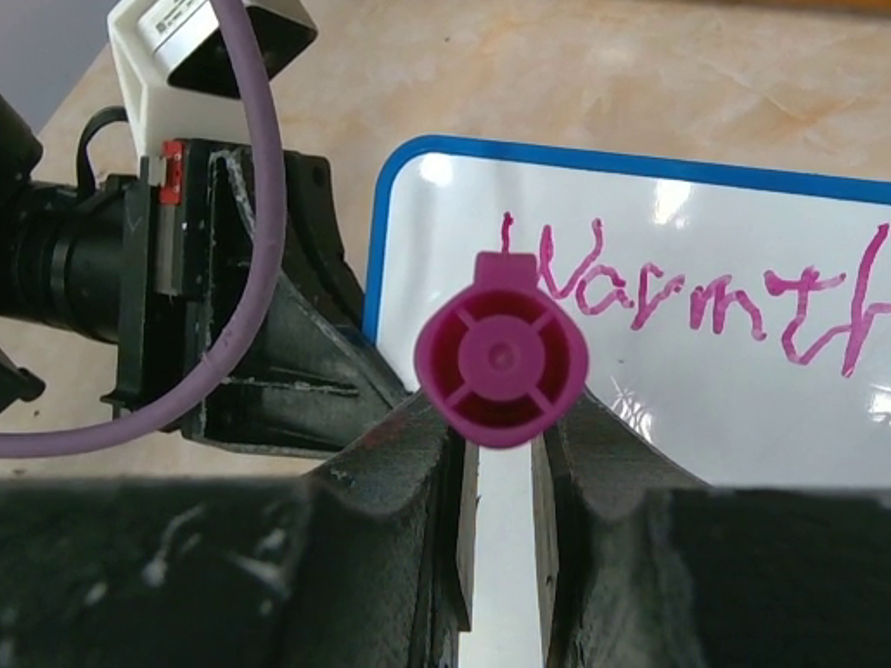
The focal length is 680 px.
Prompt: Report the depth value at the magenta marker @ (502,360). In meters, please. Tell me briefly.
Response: The camera sees the magenta marker @ (502,360) at a depth of 0.074 meters.

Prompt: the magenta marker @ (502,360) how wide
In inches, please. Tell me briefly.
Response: A gripper closing on the magenta marker @ (502,360) needs an opening of about 0.7 inches.

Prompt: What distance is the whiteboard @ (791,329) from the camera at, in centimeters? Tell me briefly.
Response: The estimated depth of the whiteboard @ (791,329) from the camera is 18.0 centimeters.

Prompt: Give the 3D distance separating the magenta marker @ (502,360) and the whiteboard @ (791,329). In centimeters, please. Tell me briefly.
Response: The straight-line distance between the magenta marker @ (502,360) and the whiteboard @ (791,329) is 12.9 centimeters.

